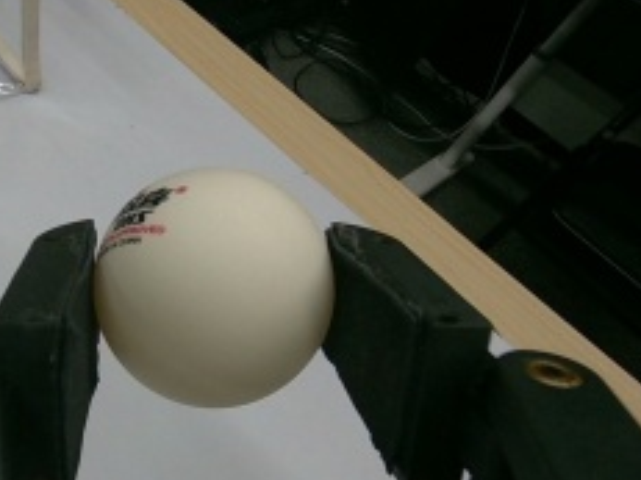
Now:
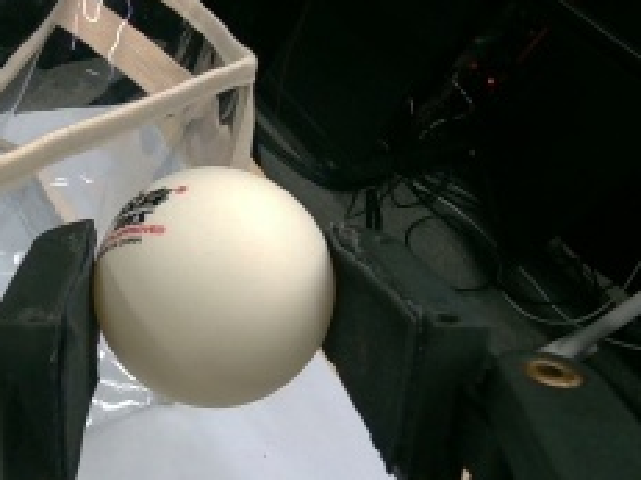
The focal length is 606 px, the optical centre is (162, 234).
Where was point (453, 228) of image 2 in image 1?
[336, 71]
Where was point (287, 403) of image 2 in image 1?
[150, 93]
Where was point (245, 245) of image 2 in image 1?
moved
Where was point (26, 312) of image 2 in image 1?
on the gripper
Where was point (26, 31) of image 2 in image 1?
out of view
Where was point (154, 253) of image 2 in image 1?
moved
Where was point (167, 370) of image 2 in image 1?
moved
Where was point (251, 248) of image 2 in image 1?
moved
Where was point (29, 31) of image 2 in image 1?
out of view
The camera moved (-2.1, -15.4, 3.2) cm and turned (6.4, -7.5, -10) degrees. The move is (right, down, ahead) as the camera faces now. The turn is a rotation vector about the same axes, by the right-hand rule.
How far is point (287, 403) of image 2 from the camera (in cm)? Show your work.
Match in image 1: (150, 93)
Lens distortion: small
Without the rotation = (150, 93) rotated by (-6.4, 7.5, 10) degrees = (247, 169)
Parallax in y = 169 - 403 = -234 px
Pixels from centre = 169 - 234 = -65 px
Depth = (focal length * move down - pixels from centre * move ahead) / parallax = (606 * (-15.4) - (-65) * 3.2) / (-234) = (-9332.4 - (-208)) / (-234) = -9124.4 / (-234) = 39.0 cm
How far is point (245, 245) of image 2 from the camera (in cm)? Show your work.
Match in image 1: it moved, so can't triangulate
Depth by eye ~ 8.8 cm
